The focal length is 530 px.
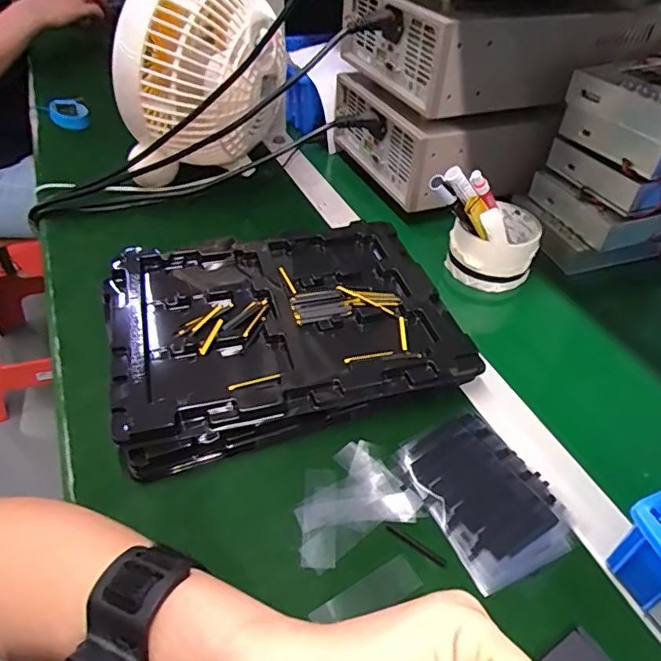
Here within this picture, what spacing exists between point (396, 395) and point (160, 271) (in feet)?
0.805

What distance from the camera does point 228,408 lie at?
0.364 metres

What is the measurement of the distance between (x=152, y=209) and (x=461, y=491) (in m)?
0.450

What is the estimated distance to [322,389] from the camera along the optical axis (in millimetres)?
382

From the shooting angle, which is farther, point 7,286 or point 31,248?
point 7,286

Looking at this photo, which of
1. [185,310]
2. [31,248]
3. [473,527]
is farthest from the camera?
[31,248]

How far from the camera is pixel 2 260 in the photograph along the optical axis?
98.8 cm

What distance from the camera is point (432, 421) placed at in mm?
396

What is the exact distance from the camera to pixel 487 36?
49.0cm

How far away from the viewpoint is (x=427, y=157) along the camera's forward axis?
54.8 centimetres

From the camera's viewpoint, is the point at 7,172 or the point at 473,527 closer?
the point at 473,527

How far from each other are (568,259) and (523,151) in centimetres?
13.4

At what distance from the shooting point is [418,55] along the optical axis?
534mm

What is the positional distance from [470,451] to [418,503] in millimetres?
56

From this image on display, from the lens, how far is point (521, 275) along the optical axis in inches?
20.45

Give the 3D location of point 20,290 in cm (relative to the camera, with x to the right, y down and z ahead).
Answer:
(-75.8, -9.7, 128.8)

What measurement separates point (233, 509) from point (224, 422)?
57mm

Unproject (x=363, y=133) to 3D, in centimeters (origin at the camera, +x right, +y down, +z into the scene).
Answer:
(4.0, -24.4, 65.4)

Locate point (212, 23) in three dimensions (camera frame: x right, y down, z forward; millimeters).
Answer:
(-134, -349, 599)

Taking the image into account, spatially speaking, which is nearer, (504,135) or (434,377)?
(434,377)

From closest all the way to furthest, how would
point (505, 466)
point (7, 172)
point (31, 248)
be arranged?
point (505, 466) < point (7, 172) < point (31, 248)

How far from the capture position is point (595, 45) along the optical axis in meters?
0.546

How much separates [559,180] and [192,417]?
459 mm
